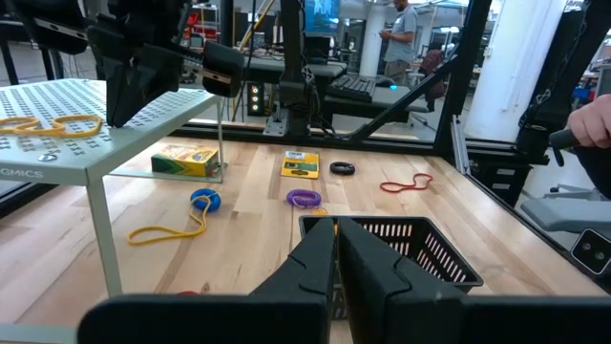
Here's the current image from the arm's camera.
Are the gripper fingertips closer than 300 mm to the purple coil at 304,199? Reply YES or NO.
NO

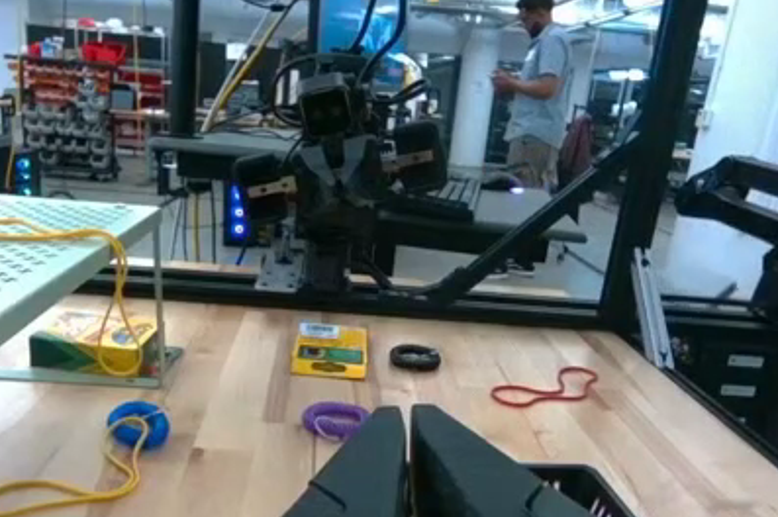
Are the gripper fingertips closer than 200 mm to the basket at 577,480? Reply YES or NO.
NO

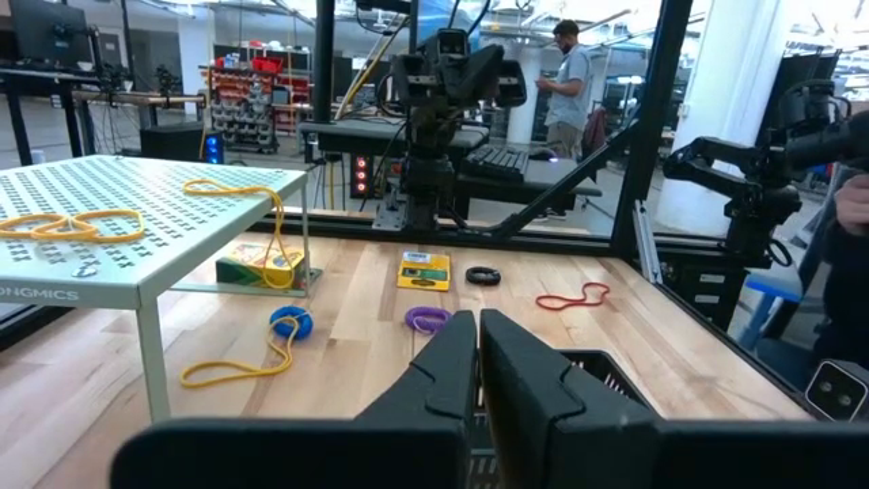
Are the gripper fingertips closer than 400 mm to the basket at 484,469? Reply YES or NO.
YES

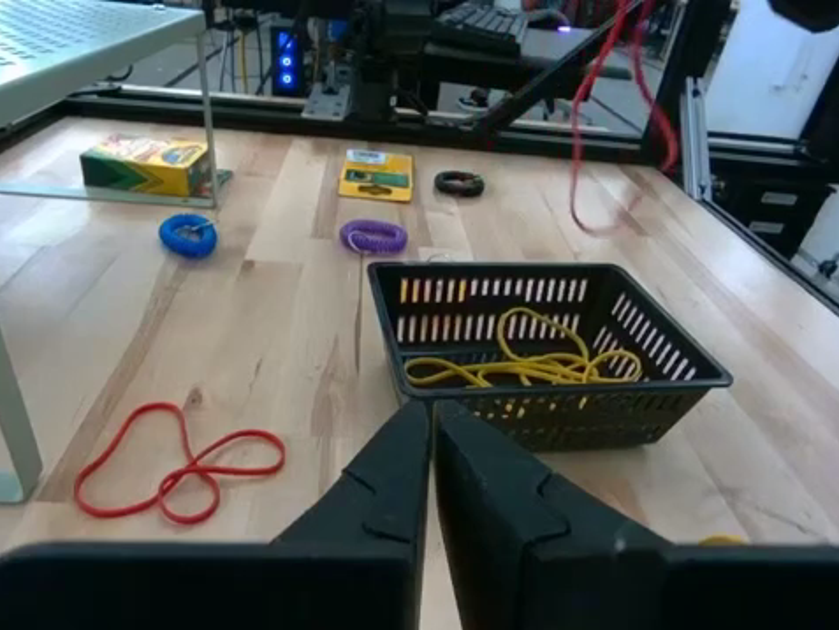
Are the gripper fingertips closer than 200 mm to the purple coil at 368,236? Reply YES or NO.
NO

